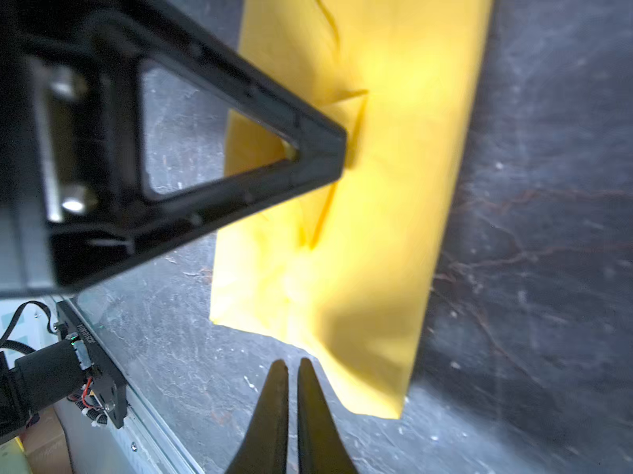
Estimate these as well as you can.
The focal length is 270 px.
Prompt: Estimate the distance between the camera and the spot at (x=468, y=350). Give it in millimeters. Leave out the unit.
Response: 95

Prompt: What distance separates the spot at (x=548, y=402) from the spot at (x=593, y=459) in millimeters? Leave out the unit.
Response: 16

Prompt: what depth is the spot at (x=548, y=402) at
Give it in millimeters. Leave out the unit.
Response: 87

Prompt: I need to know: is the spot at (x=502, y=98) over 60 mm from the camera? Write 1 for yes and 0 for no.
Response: 1

